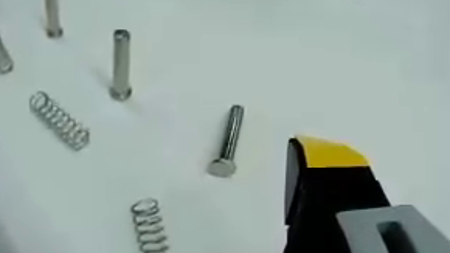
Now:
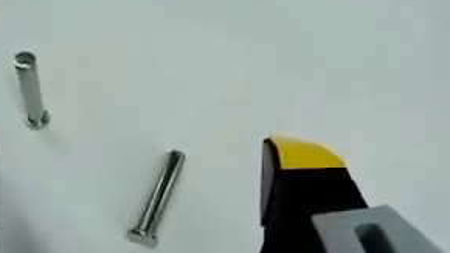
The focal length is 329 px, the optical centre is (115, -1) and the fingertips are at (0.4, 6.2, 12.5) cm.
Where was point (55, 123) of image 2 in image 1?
[134, 97]
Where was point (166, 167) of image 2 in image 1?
[231, 117]
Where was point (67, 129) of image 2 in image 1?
[146, 100]
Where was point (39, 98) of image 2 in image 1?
[126, 71]
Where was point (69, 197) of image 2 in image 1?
[156, 147]
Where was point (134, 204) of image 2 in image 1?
[209, 145]
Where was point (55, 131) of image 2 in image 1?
[136, 101]
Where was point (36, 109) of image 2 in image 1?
[123, 83]
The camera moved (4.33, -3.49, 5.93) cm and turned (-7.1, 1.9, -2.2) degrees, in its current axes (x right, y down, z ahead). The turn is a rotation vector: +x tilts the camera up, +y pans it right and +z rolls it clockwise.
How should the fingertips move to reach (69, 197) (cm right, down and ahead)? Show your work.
Match in image 1: (156, 147)
Lens distortion: too large to triangulate
Depth ≈ 15.6 cm
Right of the camera ≈ -2.5 cm
Down from the camera ≈ 11.0 cm
Offset = (right, down, depth) - fingertips = (-2.5, 11.0, 15.6) - (0.4, 6.2, 12.5) = (-2.9, 4.8, 3.1) cm
Is that point where the fingertips would close? no
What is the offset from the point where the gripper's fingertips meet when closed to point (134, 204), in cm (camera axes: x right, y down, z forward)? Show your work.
Match in image 1: (209, 145)
Lens distortion: too large to triangulate
Depth ≈ 15.5 cm
Right of the camera ≈ 1.0 cm
Down from the camera ≈ 11.3 cm
Offset = (right, down, depth) - fingertips = (1.0, 11.3, 15.5) - (0.4, 6.2, 12.5) = (0.6, 5.1, 3.0) cm
Is that point where the fingertips would close? no
